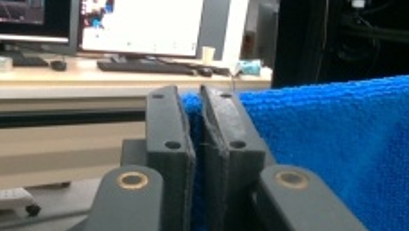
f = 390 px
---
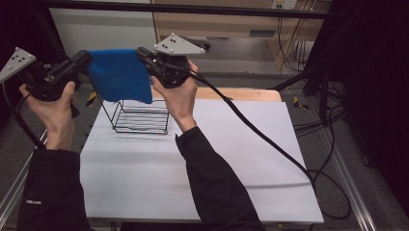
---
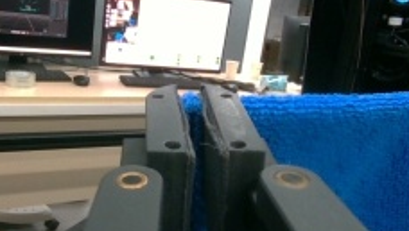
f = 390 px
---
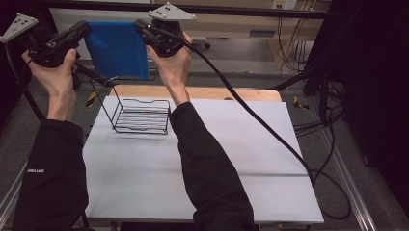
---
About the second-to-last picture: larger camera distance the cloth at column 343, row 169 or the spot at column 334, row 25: The spot at column 334, row 25
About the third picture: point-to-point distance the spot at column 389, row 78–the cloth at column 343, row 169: 149.4 cm
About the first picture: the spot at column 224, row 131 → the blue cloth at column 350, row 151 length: 9.1 cm
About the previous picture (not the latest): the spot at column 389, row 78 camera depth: 151.4 cm
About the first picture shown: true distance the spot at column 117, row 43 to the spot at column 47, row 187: 87.5 cm
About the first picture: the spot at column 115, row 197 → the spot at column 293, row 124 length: 7.8 cm
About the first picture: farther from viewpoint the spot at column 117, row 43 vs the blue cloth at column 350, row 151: The spot at column 117, row 43
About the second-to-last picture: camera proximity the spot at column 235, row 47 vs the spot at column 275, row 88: The spot at column 275, row 88
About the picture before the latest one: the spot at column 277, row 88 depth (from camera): 194.5 cm
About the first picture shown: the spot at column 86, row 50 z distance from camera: 171.7 cm
